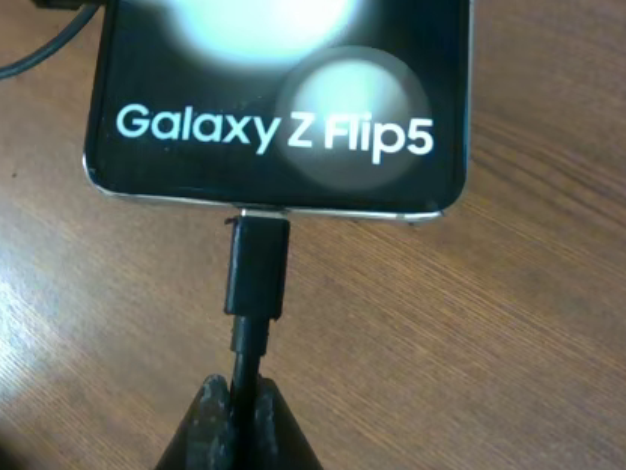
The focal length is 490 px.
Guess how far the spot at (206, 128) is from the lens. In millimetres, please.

84 mm

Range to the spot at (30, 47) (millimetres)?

372 mm

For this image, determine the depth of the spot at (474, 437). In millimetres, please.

283 mm

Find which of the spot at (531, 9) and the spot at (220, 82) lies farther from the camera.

The spot at (531, 9)

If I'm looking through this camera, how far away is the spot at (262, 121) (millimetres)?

85 mm

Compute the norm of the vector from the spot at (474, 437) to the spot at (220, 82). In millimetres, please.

263 mm

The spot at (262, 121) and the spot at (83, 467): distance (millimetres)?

288 mm

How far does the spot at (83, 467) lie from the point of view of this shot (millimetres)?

284 mm

